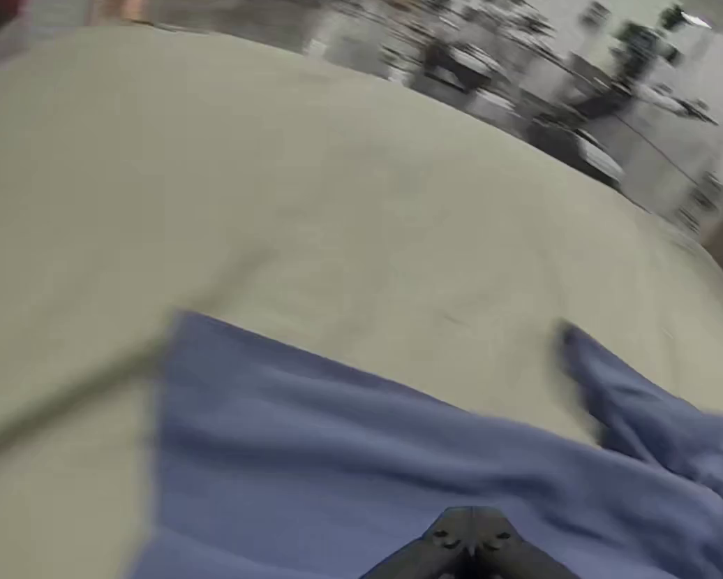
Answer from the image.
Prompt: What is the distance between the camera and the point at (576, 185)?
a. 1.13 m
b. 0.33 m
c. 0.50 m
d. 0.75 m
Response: d

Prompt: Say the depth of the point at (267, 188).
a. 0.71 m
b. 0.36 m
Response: b

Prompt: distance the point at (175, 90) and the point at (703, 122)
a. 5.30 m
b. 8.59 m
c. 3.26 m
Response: c

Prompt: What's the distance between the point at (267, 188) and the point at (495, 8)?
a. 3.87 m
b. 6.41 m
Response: a

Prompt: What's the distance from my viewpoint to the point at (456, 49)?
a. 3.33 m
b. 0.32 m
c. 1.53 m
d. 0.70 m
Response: a

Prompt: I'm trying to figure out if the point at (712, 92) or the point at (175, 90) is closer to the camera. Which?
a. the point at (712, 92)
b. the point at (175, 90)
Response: b

